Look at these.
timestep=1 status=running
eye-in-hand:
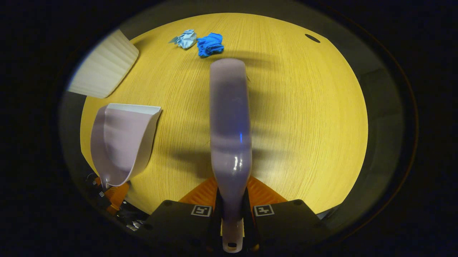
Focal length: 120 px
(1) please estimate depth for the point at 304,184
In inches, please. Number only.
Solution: 5.0
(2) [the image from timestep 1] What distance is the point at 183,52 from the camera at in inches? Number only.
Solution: 5.9
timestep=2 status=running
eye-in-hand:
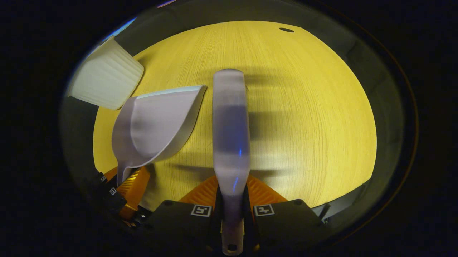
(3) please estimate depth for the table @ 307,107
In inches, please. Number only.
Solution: 5.5
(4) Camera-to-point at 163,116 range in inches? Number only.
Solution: 7.0
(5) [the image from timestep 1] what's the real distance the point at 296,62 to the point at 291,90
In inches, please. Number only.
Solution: 2.9
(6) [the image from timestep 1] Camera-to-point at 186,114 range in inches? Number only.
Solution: 5.6
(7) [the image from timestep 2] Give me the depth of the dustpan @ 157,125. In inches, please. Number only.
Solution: 7.0
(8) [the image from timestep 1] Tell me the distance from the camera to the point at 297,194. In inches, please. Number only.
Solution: 5.0
